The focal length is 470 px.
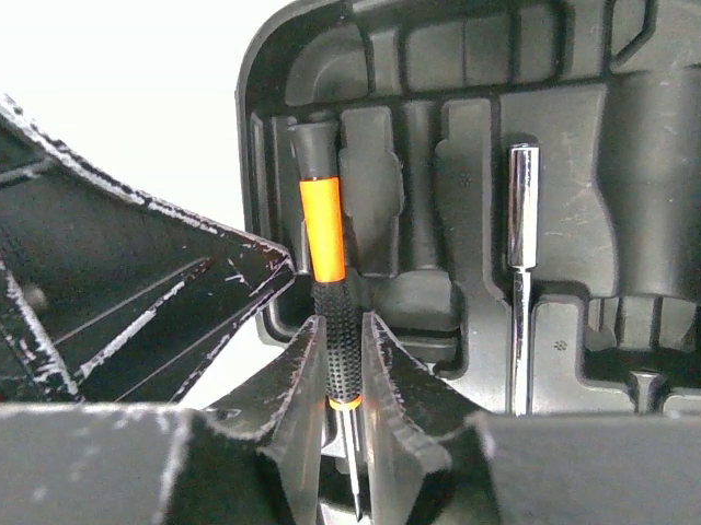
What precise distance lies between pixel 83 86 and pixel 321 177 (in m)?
0.131

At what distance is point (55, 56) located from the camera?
0.664ft

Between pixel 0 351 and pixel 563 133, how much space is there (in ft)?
0.456

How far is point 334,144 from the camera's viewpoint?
0.143 meters

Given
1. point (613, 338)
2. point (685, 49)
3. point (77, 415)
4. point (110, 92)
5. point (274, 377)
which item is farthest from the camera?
point (110, 92)

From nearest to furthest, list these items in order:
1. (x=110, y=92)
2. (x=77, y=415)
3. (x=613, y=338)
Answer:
(x=77, y=415), (x=613, y=338), (x=110, y=92)

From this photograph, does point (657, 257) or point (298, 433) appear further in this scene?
point (657, 257)

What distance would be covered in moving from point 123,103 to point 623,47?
7.20 inches

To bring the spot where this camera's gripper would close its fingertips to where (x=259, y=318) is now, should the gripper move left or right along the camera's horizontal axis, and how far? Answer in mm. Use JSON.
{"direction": "left", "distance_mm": 30}

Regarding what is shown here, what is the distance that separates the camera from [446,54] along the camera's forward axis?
13.9 cm

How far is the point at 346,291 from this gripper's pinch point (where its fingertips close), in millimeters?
11

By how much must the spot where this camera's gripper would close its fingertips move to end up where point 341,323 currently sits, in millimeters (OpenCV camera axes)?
(-1, 1, 6)

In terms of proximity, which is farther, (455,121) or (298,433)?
(455,121)

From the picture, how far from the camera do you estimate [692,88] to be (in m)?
0.118

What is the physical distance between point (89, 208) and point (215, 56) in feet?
0.327

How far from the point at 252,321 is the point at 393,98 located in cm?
11.6

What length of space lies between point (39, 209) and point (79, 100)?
0.139 m

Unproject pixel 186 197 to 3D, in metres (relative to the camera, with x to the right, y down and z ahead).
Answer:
(-0.070, -0.028, 0.201)

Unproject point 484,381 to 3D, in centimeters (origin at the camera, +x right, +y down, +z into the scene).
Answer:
(4.4, 3.9, 15.3)

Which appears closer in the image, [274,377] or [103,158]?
[274,377]

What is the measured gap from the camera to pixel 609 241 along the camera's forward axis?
0.135 metres

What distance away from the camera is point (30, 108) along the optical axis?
0.217 meters

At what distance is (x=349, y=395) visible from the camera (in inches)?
6.65

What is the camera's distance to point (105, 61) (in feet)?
0.637

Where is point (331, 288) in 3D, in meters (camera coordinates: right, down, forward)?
(-0.006, 0.008, 0.151)

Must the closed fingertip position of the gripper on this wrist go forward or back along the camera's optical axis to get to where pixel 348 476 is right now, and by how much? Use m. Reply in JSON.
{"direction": "forward", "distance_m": 0.039}

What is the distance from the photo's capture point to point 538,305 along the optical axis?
5.49 inches
